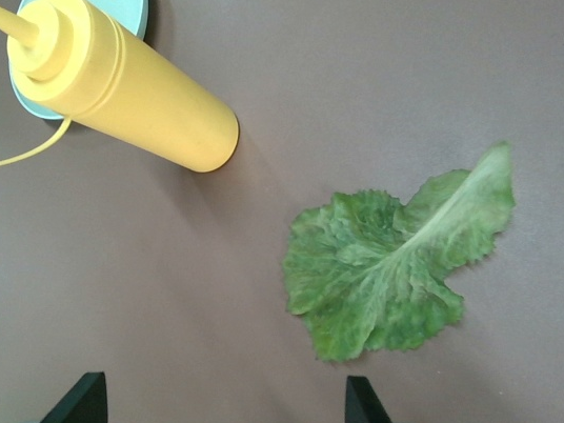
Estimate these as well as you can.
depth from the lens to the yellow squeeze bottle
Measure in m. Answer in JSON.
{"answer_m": 0.206}
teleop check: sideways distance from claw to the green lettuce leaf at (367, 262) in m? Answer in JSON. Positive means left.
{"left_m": -0.087}
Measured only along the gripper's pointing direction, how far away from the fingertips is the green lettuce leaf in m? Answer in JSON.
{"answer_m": 0.116}
